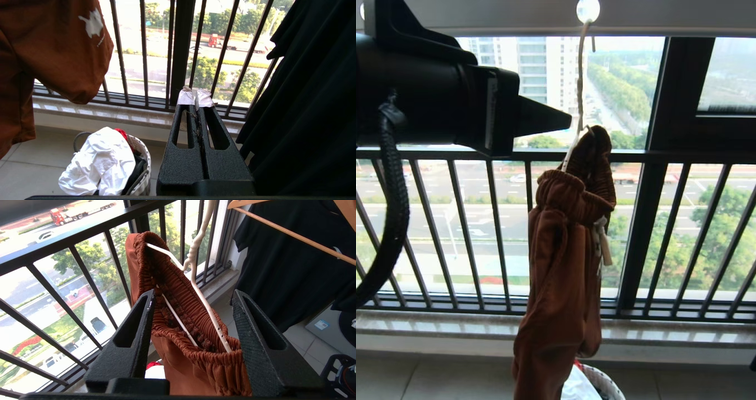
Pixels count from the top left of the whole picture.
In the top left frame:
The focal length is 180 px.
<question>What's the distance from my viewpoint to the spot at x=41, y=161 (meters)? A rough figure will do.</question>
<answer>1.18 meters</answer>
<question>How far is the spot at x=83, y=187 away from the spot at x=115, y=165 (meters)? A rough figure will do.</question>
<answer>0.12 meters</answer>
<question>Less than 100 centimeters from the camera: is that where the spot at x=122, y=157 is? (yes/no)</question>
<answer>Yes</answer>
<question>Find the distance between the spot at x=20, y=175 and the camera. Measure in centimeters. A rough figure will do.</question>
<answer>111 centimeters</answer>
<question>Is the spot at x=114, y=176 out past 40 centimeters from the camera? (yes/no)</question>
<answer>Yes</answer>
